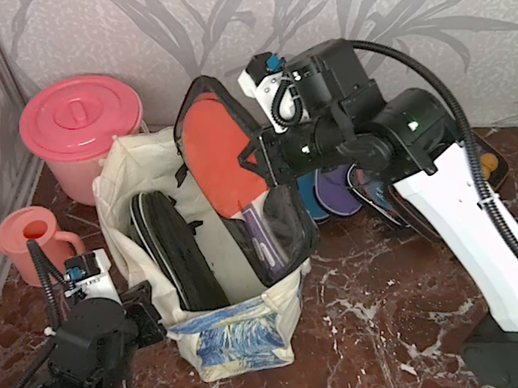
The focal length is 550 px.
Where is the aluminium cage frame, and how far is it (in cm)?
(24, 142), 96.6 cm
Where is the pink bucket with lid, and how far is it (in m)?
(60, 120), 0.989 m
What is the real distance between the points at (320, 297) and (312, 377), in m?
0.14
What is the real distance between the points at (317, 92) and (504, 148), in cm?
80.7
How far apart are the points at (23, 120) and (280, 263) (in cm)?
58.5
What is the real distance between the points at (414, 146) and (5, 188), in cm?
97.7
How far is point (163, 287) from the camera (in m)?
0.79
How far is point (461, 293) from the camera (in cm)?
97.8
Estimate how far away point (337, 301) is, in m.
0.96
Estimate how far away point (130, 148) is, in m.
0.88
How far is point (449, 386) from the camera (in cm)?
87.2
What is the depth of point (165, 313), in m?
0.77
